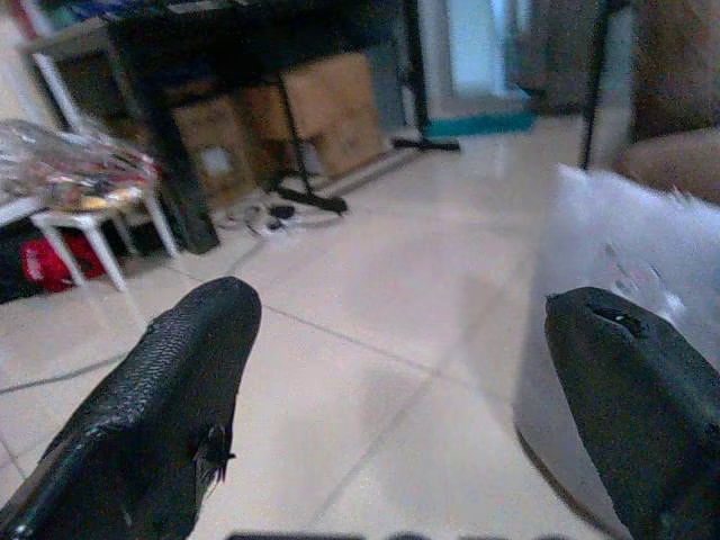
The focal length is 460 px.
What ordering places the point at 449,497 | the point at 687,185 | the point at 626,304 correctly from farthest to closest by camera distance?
1. the point at 449,497
2. the point at 687,185
3. the point at 626,304

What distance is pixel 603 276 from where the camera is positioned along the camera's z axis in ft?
1.55

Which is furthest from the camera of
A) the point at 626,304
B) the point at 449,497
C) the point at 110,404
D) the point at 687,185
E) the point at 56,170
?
the point at 56,170

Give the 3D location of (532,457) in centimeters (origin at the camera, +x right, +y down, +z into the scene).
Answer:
(24.6, 27.9, 68.0)

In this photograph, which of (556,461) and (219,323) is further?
(556,461)

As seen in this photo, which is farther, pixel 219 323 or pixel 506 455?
pixel 506 455

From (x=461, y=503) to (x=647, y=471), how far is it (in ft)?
2.12

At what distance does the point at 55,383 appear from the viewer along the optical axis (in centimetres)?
101.6

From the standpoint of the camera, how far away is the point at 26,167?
124.4 cm

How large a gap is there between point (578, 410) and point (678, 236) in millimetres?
422

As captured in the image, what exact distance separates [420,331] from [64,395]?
30.24 inches

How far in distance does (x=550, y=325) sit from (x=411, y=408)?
73.7 centimetres

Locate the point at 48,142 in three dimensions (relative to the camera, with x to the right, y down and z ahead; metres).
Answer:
(-0.834, -0.333, 1.195)

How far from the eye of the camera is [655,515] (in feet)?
0.23

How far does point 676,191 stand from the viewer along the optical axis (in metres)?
0.53

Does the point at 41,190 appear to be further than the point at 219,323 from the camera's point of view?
Yes

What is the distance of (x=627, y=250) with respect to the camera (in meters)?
0.46

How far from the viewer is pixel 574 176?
577 millimetres

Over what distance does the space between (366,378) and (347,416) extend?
0.299ft

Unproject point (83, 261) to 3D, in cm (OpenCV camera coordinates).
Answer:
(-88.2, -2.3, 142.0)

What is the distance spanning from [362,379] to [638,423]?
825 millimetres

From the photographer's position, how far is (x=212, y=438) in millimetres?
73

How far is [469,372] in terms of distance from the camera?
843 mm
